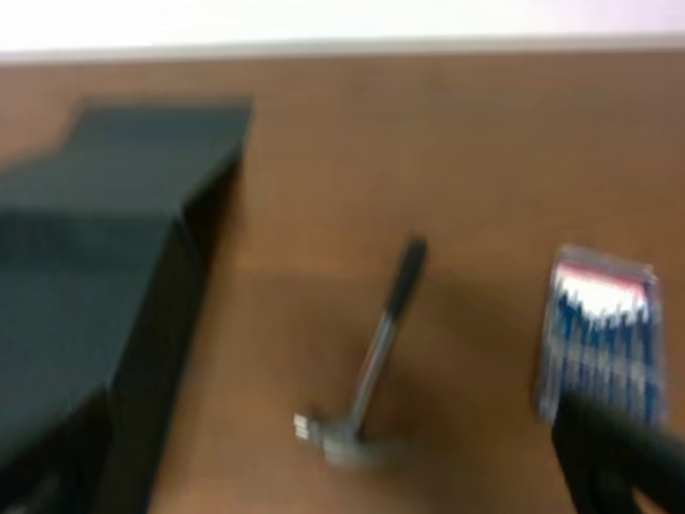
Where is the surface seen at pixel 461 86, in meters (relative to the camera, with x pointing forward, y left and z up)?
(0.516, -0.132, 0.190)

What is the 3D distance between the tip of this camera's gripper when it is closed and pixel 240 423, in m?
0.224

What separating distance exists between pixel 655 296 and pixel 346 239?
23.9cm

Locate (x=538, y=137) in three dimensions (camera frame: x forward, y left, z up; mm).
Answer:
(462, -194, 118)

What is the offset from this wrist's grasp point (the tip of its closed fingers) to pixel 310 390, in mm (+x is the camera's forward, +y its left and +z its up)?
(215, 19, -55)

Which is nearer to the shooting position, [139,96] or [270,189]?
[270,189]

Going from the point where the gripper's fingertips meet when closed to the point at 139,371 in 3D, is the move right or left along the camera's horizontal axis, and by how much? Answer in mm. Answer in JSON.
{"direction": "left", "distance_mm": 110}

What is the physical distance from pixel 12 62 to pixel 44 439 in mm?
674

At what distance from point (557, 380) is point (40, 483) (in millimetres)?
310

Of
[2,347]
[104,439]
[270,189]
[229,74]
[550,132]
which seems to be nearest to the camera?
[104,439]

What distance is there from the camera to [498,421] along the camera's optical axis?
0.973ft

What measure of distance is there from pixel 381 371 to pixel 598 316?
0.543 ft

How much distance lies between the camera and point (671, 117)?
1.569ft

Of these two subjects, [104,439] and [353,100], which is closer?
[104,439]

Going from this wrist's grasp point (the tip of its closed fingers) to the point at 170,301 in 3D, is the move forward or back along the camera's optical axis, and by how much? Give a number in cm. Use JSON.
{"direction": "forward", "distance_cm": 19.7}

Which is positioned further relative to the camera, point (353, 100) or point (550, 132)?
point (353, 100)

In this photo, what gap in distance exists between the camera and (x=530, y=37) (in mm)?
564

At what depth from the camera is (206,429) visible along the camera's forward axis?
0.968ft

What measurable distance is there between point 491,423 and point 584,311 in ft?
0.380

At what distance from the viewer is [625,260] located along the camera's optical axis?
0.371 m

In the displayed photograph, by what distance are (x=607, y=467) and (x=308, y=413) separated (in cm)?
24.0

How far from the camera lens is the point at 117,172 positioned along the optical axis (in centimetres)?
37.2

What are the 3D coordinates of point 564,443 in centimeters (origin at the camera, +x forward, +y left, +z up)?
(9.4, -4.5, -3.8)

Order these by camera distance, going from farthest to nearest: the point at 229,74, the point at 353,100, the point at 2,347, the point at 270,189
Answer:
the point at 229,74 → the point at 353,100 → the point at 270,189 → the point at 2,347

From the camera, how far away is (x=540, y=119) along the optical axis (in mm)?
481

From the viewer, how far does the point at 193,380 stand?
1.031 ft

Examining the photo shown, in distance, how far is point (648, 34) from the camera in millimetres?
562
